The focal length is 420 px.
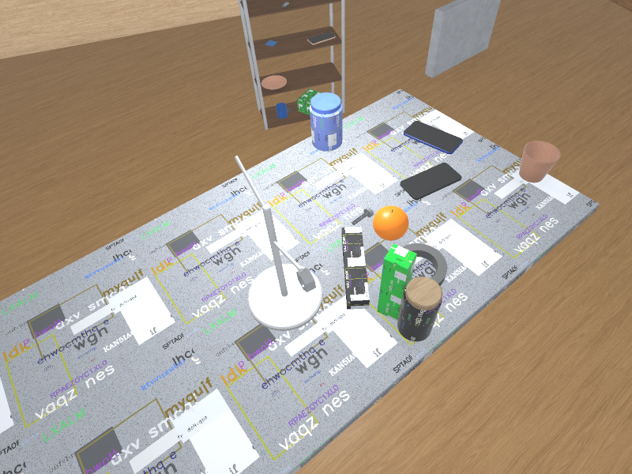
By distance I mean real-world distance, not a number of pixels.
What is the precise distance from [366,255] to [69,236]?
187.0 cm

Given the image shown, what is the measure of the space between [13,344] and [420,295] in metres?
0.813

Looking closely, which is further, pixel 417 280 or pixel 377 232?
pixel 377 232

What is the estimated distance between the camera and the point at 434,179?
1.069 metres

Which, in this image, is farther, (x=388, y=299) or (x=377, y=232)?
(x=377, y=232)

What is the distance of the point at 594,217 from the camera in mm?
2079

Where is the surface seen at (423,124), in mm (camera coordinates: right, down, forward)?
(310, -326, 1212)

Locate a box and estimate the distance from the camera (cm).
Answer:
(395, 280), 73.5 cm

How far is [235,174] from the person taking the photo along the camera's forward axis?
94.94 inches

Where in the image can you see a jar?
[326,122]

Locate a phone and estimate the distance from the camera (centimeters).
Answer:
(433, 137), 117.2 centimeters

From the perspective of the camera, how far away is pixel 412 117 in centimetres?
124.8

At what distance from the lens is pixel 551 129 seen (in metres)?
2.518

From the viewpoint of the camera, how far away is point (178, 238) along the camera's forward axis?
1003mm

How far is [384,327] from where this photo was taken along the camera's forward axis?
83.1 cm

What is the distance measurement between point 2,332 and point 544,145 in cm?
130.2

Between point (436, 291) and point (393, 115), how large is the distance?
0.710 m

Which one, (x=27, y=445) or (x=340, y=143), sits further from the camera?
(x=340, y=143)

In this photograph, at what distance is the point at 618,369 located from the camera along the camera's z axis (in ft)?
5.285

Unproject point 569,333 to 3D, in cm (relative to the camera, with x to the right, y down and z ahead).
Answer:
(103.8, 39.6, 171.0)
